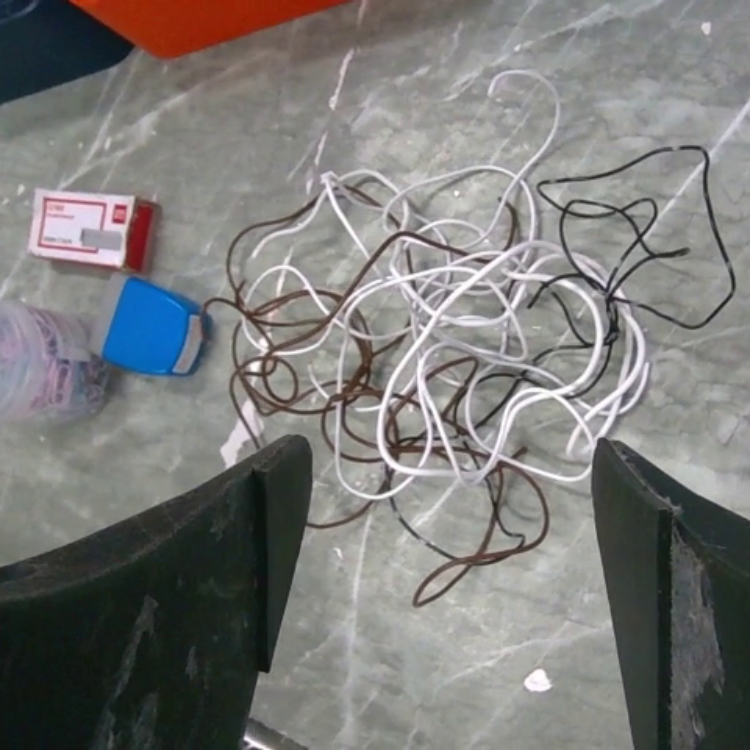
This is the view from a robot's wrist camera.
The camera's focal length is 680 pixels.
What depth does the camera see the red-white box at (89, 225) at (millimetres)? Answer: 350 mm
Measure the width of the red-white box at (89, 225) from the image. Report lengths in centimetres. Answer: 3.8 cm
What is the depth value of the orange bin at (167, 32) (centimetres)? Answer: 34.1 cm
